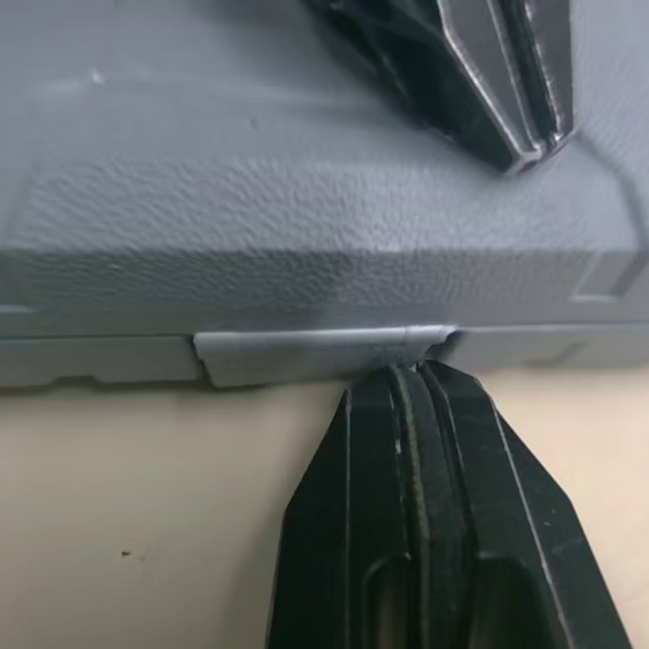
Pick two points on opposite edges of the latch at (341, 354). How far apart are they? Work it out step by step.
Physical size: about 3.5 cm
Opposite edges: (200, 360), (425, 352)
Apparent size = sqrt((425 - 200)^2 + (360 - 352)^2) = 225 px
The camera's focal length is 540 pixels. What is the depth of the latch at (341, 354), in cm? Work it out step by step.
Distance from the camera = focal length * physical size / apparent size = 540 * 3.5 / 225 = 8.4 cm
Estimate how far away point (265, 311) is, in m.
0.076
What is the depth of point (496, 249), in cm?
7.2
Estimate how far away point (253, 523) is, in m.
0.092
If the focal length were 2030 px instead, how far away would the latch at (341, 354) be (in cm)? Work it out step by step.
Distance from the camera = focal length * physical size / apparent size = 2030 * 3.5 / 225 = 31.6 cm
